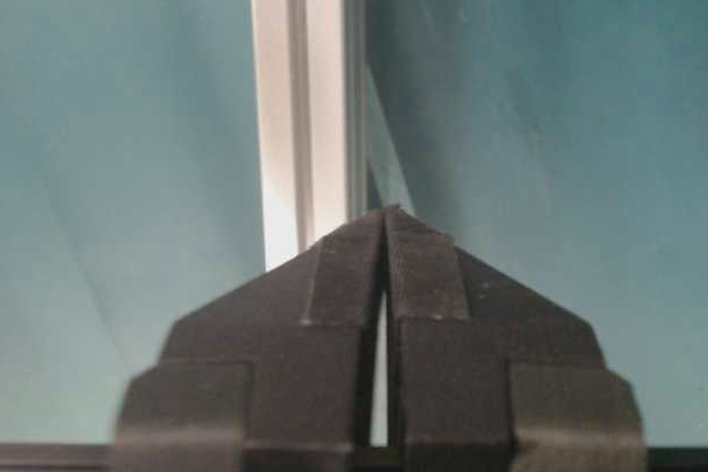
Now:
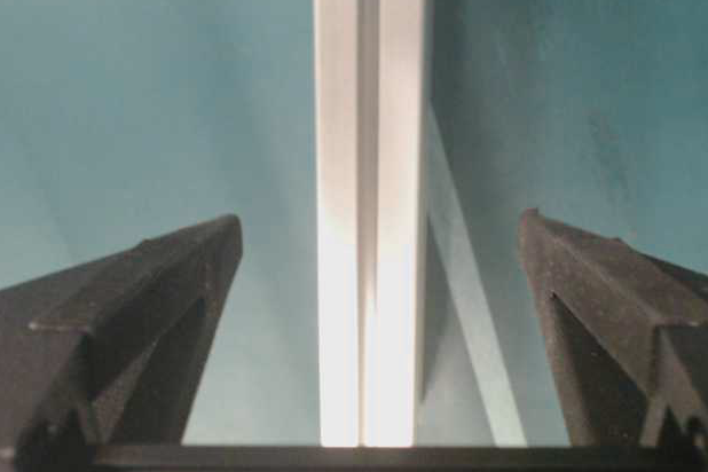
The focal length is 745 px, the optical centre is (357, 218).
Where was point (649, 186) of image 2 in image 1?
[560, 133]
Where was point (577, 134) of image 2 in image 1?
[496, 88]
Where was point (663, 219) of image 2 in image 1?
[574, 163]
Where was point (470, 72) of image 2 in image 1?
[401, 33]
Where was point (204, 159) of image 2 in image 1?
[170, 114]
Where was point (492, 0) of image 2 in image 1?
out of view
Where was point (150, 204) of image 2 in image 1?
[123, 156]
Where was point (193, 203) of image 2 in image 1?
[160, 154]
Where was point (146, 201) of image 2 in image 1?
[119, 153]
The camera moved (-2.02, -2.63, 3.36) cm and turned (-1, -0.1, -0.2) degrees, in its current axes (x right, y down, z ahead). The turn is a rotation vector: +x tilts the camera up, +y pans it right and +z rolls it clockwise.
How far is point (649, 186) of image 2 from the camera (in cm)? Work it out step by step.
Same point in image 1: (560, 133)
Lens distortion: small
Corrected for the turn = (560, 133) rotated by (1, 0.1, 0.2) degrees = (562, 120)
Shift in x = 562 - 649 = -87 px
Pixels from centre = 562 - 357 = 205 px
Depth = (focal length · move right - pixels from centre · move ahead) / shift = (745 · (-2.02) - 205 · 3.36) / (-87) = (-1504.9 - 688.8) / (-87) = -2193.7 / (-87) = 25.2 cm
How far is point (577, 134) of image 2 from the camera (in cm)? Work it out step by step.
Same point in image 1: (496, 88)
Lens distortion: small
Corrected for the turn = (496, 88) rotated by (1, 0.1, 0.2) degrees = (498, 75)
Shift in x = 498 - 577 = -79 px
Pixels from centre = 498 - 357 = 141 px
Depth = (focal length · move right - pixels from centre · move ahead) / shift = (745 · (-2.02) - 141 · 3.36) / (-79) = (-1504.9 - 473.76) / (-79) = -1978.66 / (-79) = 25.0 cm
